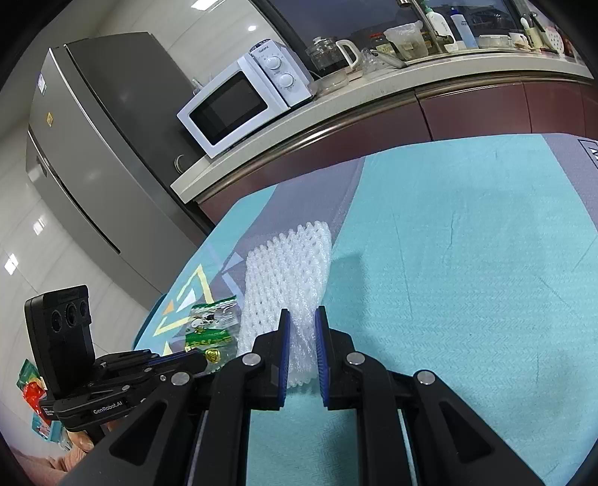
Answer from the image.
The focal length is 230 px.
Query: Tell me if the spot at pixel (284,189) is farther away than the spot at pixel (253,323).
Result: yep
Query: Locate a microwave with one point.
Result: (242,104)
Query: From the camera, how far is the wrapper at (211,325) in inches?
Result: 7.2
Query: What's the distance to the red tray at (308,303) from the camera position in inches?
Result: can't see any red tray
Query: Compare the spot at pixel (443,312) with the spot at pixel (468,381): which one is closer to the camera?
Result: spot at pixel (468,381)
